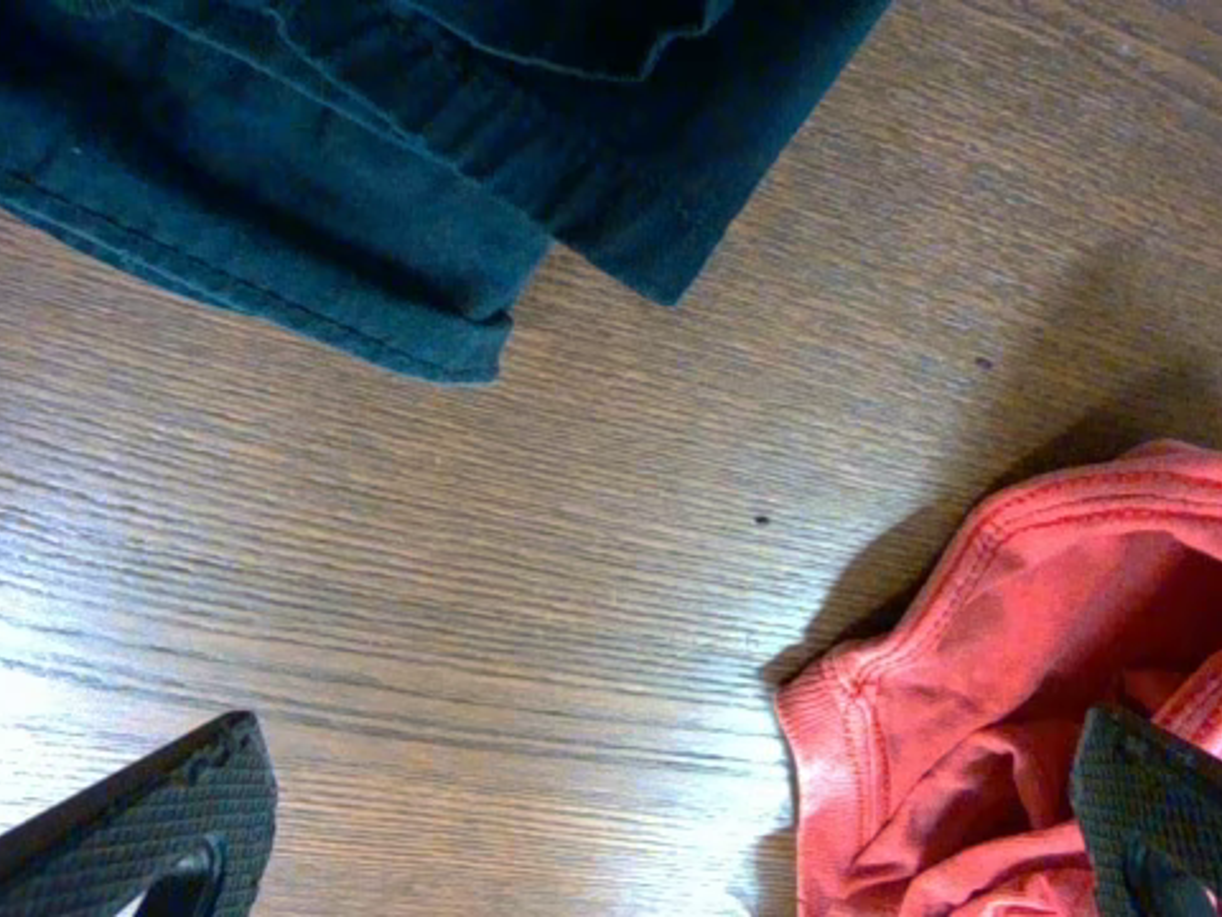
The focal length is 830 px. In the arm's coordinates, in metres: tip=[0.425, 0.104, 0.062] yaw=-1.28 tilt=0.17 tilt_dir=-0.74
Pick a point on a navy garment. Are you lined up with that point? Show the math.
Navy garment: at (324, 161)
Where the gripper would land: (624, 503)
Gap right in the image ≈ -0.038 m
Gap up in the image ≈ 0.064 m
Image right, in the arm's axes = (cos(yaw), sin(yaw)) = (cos(-1.28), sin(-1.28)) = (0.287, -0.958)
Image up, in the arm's axes = (-sin(yaw), cos(yaw)) = (0.958, 0.287)
Move = gap right × image right + gap up × image up = -0.038 × (0.287, -0.958) + 0.064 × (0.958, 0.287) = (0.050, 0.055) m
New position = tip + move = (0.425, 0.104) + (0.050, 0.055) = (0.475, 0.159) m
Distance to move = √(0.050² + 0.055²) = 0.074 m
Lined up (within 0.02 m)? 0.074 ≥ 0.02, so no
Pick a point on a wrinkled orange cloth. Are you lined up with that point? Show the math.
Wrinkled orange cloth: at (1144, 587)
Where the gripper would land: (624, 503)
Gap right in the image ≈ 0.109 m
Gap up in the image ≈ -0.021 m
Image right, in the arm's axes = (cos(yaw), sin(yaw)) = (cos(-1.28), sin(-1.28)) = (0.287, -0.958)
Image up, in the arm's axes = (-sin(yaw), cos(yaw)) = (0.958, 0.287)
Move = gap right × image right + gap up × image up = 0.109 × (0.287, -0.958) + (-0.021) × (0.958, 0.287) = (0.011, -0.110) m
New position = tip + move = (0.425, 0.104) + (0.011, -0.110) = (0.436, -0.006) m
Distance to move = √(0.011² + (-0.110)²) = 0.111 m
Lined up (within 0.02 m)? 0.111 ≥ 0.02, so no
